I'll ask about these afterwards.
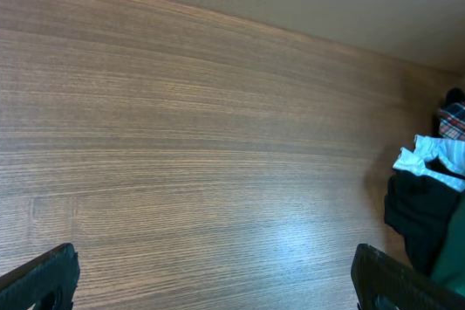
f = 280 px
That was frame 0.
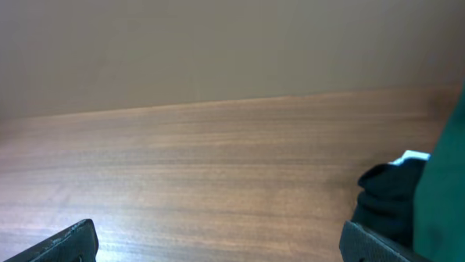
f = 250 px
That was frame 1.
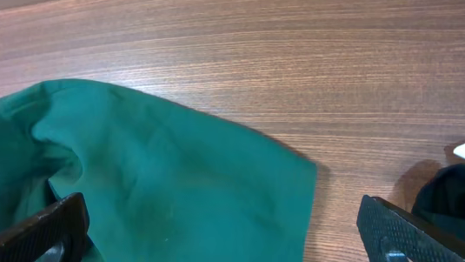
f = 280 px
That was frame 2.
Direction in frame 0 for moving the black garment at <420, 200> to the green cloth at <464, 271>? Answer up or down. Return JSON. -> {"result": "down"}
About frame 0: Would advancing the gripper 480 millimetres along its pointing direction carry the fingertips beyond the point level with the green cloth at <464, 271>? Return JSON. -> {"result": true}
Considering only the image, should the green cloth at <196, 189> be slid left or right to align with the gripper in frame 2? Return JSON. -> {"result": "right"}
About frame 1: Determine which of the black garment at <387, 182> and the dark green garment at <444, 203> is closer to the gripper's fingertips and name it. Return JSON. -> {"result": "dark green garment"}
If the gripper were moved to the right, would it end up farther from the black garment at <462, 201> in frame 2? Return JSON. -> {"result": false}
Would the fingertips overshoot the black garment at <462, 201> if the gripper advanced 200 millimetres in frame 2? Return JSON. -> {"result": true}
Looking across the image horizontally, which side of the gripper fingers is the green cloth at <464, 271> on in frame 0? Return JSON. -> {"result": "right"}
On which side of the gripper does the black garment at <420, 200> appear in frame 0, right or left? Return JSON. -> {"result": "right"}
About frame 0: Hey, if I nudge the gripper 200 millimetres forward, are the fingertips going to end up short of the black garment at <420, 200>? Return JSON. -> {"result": true}
